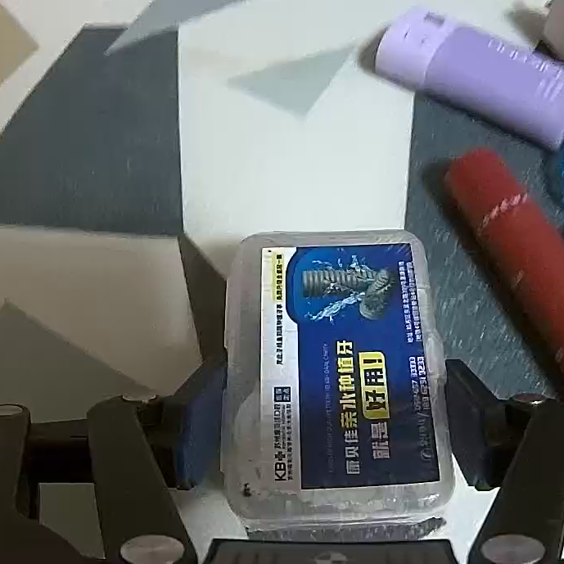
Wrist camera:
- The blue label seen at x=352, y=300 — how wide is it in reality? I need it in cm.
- 3 centimeters.
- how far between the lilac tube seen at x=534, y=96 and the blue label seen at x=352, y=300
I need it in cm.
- 14 centimeters.
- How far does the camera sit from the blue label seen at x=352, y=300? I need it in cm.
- 14 centimeters.
